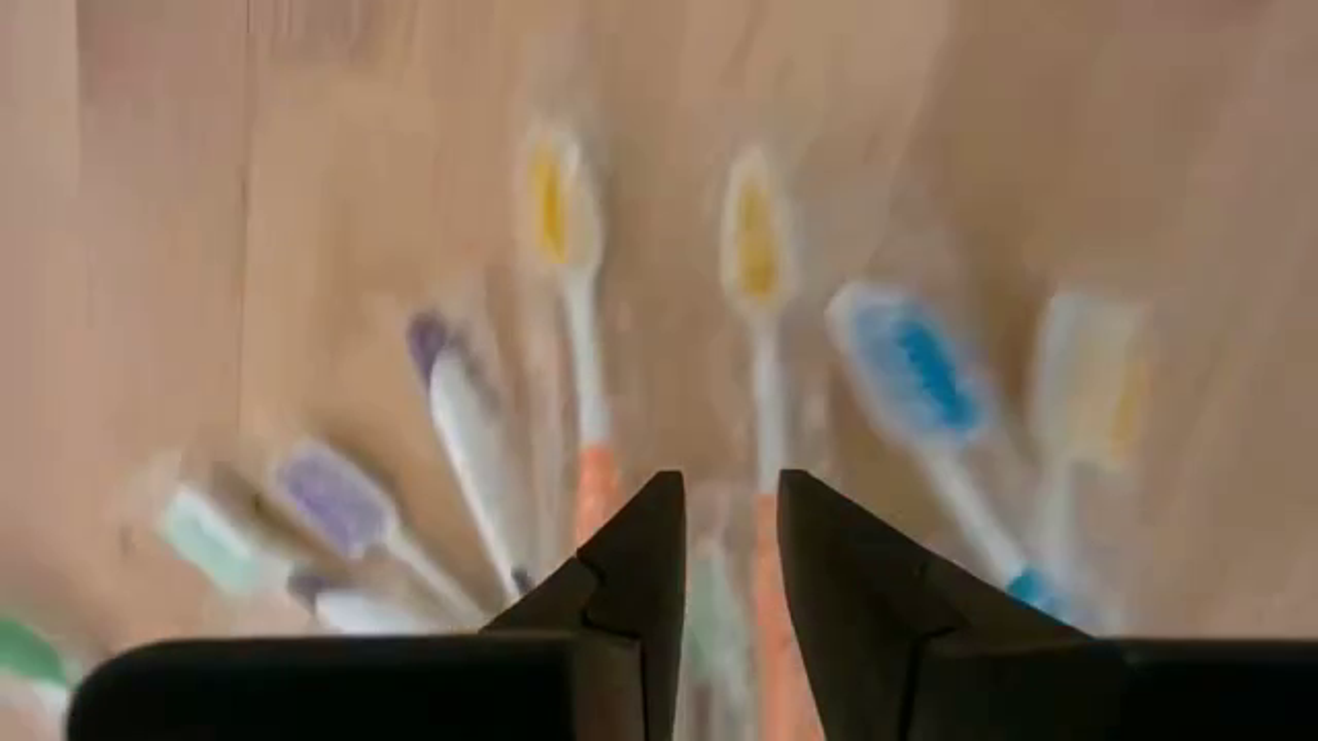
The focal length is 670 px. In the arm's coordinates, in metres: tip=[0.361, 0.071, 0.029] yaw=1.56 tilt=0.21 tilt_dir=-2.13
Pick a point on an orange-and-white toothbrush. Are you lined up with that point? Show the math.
Orange-and-white toothbrush: at (756, 260)
Going straight down, the gripper lands at: (742, 426)
Gap right in the picture: about 0.002 m
Gap up in the picture: about 0.035 m
Picture right, in the arm's axes = (cos(yaw), sin(yaw)) = (cos(1.56), sin(1.56)) = (0.011, 1.000)
Picture up, in the arm's axes = (-sin(yaw), cos(yaw)) = (-1.000, 0.011)
Move = gap right * picture right + gap up * picture up = 0.002 * (0.011, 1.000) + 0.035 * (-1.000, 0.011) = (-0.035, 0.002) m
Goal = tip + move = (0.361, 0.071) + (-0.035, 0.002) = (0.326, 0.073) m
Length of the move = sqrt((-0.035)^2 + 0.002^2) = 0.035 m
Lined up (within 0.02 m)? 0.035 >= 0.02, so no
